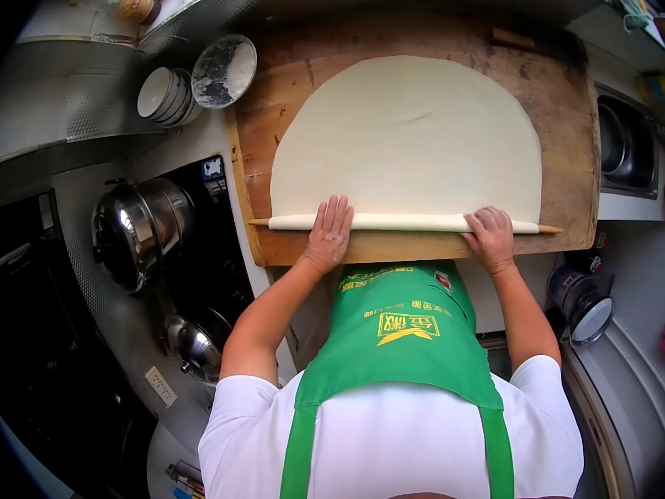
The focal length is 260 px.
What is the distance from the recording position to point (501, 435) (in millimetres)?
154

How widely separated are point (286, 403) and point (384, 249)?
409 mm

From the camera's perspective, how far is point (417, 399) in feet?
0.67

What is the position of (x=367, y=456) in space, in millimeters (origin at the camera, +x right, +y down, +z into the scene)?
(25, 171, 159)

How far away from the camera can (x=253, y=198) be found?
0.62 metres

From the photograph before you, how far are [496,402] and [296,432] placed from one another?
0.697 ft

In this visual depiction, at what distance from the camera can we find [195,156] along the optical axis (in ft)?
2.23

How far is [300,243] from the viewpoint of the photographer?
2.055ft

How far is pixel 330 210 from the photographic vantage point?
0.53 m

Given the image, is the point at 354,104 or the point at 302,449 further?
the point at 354,104

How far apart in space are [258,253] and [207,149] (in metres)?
0.35

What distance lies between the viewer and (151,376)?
2.481ft

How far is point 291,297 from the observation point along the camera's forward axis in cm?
48.5

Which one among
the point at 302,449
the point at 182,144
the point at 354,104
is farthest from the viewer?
the point at 182,144

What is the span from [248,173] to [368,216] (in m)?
0.32

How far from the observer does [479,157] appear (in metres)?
0.46

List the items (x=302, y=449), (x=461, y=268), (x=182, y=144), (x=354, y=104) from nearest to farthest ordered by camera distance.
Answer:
1. (x=302, y=449)
2. (x=354, y=104)
3. (x=182, y=144)
4. (x=461, y=268)

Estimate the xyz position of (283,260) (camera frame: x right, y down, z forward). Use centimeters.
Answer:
(-13.1, 3.0, 67.5)

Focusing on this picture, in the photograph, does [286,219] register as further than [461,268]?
No

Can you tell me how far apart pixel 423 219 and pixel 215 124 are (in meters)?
0.62

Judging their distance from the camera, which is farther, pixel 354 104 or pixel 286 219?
pixel 286 219

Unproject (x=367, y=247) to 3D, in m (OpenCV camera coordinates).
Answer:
(0.080, -0.005, 0.586)

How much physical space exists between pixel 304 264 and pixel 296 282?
0.05 metres
